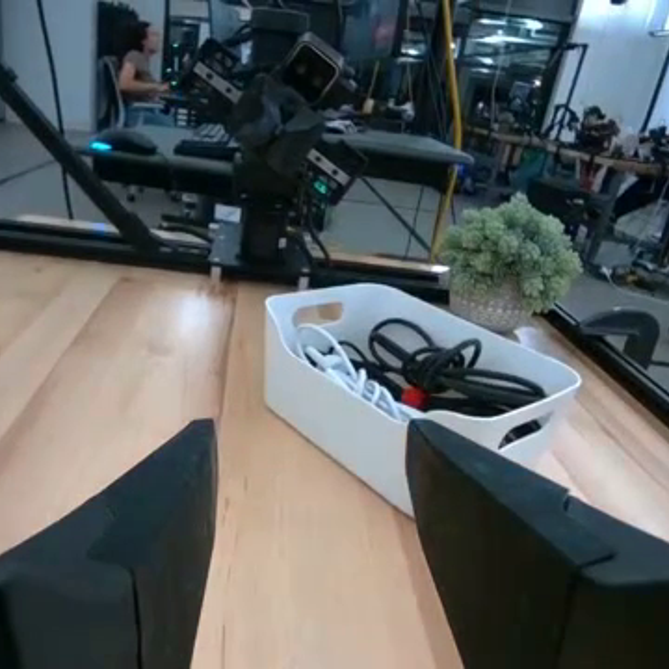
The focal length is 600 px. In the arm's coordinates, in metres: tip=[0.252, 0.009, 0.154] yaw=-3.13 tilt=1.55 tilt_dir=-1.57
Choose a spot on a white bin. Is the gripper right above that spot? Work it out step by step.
White bin: at (352, 430)
Going straight down, the gripper lands: below the image
Error right in the image ≈ 0.065 m
Error up in the image ≈ 0.239 m
Image right, in the arm's axes = (cos(yaw), sin(yaw)) = (cos(-3.13), sin(-3.13)) = (-1.000, -0.012)
Image up, in the arm's axes = (-sin(yaw), cos(yaw)) = (0.012, -1.000)
Move = error right · image right + error up · image up = 0.065 · (-1.000, -0.012) + 0.239 · (0.012, -1.000) = (-0.062, -0.240) m
Target = tip + move = (0.252, 0.009) + (-0.062, -0.240) = (0.190, -0.231) m
Length of the move = √((-0.062)² + (-0.240)²) = 0.248 m
Lined up (within 0.02 m)? 0.248 ≥ 0.02, so no
